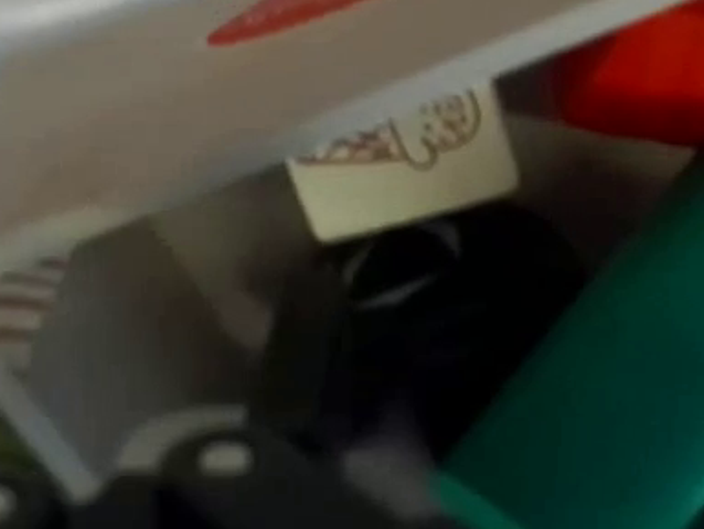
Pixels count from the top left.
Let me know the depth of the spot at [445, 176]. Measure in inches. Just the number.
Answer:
6.7
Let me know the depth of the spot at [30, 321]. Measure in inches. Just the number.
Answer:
5.9
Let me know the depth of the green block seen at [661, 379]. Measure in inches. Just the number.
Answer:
6.3
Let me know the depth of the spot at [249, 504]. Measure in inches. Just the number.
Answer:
4.4
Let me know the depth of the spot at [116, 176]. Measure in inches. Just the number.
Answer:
5.6
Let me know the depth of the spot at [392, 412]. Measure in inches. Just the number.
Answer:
7.1
